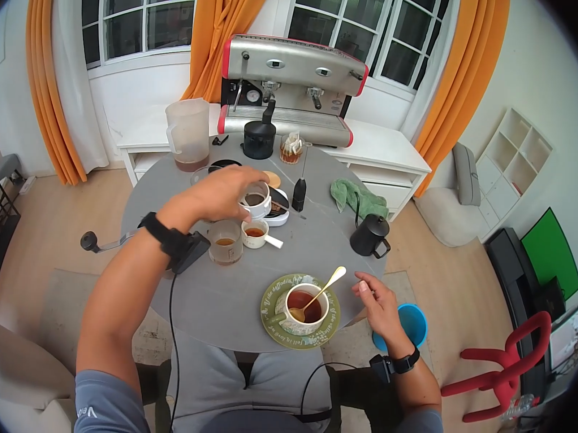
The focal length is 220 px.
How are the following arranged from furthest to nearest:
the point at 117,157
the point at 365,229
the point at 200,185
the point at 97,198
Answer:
the point at 117,157 → the point at 97,198 → the point at 365,229 → the point at 200,185

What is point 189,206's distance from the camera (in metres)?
0.271

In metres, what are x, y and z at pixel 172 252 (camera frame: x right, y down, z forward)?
(-0.144, 0.045, 0.248)

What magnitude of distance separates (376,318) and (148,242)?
0.383 metres

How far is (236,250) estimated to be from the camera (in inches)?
18.11

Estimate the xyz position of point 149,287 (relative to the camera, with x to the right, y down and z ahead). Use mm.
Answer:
(-179, 94, 237)

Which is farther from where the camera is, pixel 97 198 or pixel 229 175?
pixel 97 198

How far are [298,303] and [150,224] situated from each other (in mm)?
305

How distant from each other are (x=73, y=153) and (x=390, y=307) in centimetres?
203.8

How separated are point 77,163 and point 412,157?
2.412 metres

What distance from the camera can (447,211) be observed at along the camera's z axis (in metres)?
1.517

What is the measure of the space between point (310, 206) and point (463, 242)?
5.992ft

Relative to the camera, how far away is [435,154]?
1441 millimetres

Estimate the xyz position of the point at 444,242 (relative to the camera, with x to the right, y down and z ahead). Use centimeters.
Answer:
(133.7, 22.3, 156.1)

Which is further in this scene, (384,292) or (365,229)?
(365,229)

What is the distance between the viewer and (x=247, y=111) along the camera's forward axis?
868 millimetres

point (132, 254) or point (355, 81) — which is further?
point (355, 81)

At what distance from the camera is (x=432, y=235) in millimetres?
1580

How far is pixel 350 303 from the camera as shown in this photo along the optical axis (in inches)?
18.26

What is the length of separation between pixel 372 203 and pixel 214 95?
42.47 inches

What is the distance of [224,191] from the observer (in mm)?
301

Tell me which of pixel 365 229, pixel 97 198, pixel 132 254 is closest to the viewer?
pixel 132 254

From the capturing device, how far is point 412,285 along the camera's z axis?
4.147 feet
